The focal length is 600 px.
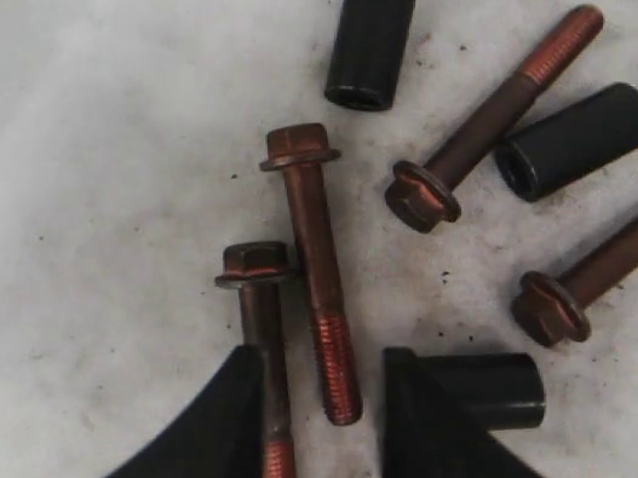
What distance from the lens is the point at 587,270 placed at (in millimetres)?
147

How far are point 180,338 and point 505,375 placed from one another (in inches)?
3.11

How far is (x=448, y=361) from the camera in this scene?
0.476 feet

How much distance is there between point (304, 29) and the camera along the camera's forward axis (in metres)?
0.154

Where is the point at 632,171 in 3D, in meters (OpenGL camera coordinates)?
(0.082, 0.018, -0.158)

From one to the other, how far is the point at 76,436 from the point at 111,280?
0.128 ft

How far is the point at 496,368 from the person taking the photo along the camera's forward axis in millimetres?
143

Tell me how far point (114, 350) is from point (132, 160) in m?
0.048

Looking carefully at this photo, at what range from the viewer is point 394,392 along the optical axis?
10.2 centimetres

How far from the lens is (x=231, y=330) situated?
15.2 cm

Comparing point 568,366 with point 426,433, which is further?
point 568,366

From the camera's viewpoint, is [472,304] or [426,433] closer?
[426,433]

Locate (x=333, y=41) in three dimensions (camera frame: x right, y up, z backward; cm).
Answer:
(0.4, 5.1, -15.4)

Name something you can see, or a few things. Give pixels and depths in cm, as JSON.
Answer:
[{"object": "bolt", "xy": [308, 232], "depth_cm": 14.3}]

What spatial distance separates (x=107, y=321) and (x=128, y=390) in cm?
1.8

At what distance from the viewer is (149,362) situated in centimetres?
15.0

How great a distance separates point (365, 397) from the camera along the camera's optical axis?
0.504 ft

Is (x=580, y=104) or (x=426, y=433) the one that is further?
(x=580, y=104)
